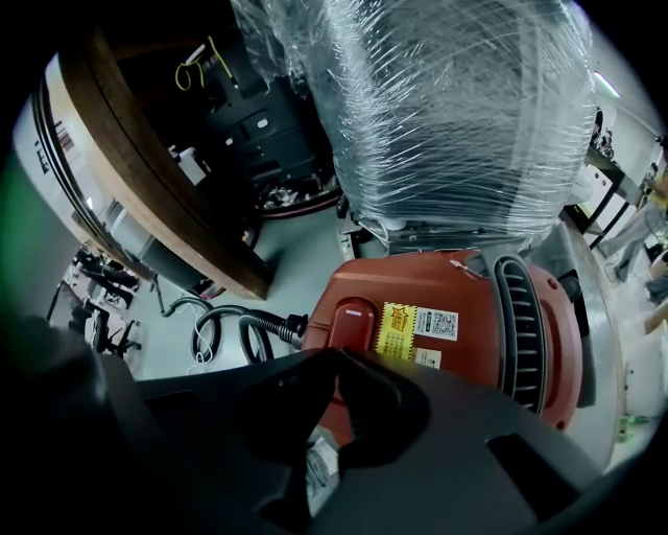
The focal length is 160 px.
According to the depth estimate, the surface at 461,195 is 9.6 inches from the camera.
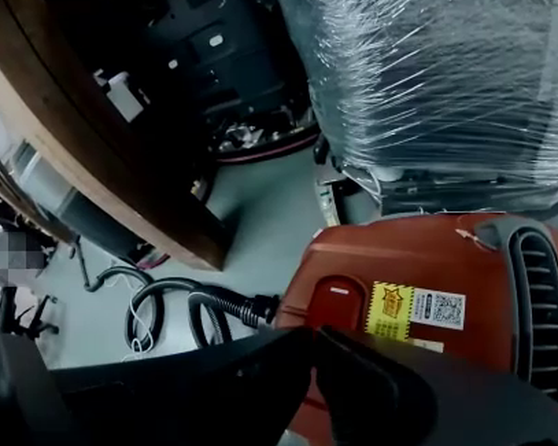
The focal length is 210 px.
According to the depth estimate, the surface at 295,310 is 5.8 inches from the camera.
